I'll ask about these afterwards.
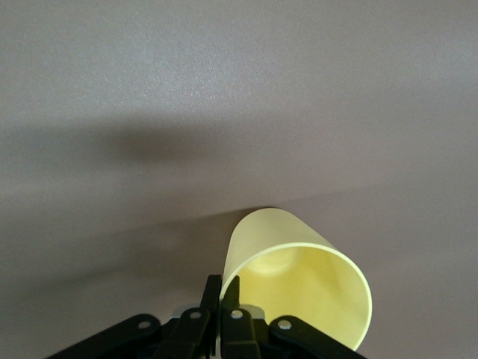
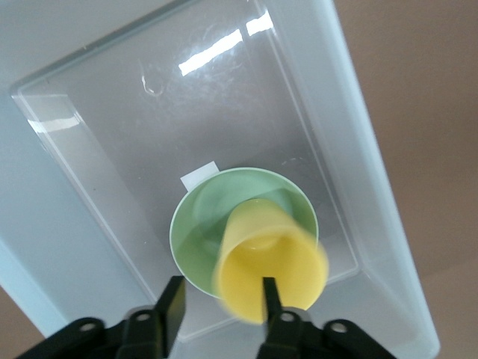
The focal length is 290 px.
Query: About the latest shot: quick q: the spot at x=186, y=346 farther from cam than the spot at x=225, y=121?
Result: yes
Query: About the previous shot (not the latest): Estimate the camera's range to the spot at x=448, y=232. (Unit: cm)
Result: 27.1 centimetres
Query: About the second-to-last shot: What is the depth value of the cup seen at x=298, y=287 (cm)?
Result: 20.9 centimetres
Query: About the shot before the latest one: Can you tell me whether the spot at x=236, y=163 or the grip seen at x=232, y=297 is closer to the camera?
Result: the grip seen at x=232, y=297
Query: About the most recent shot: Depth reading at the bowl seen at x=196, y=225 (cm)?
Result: 27.9 centimetres
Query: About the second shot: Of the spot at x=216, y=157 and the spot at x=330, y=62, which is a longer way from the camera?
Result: the spot at x=216, y=157
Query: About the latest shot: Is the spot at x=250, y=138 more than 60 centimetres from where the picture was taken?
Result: no
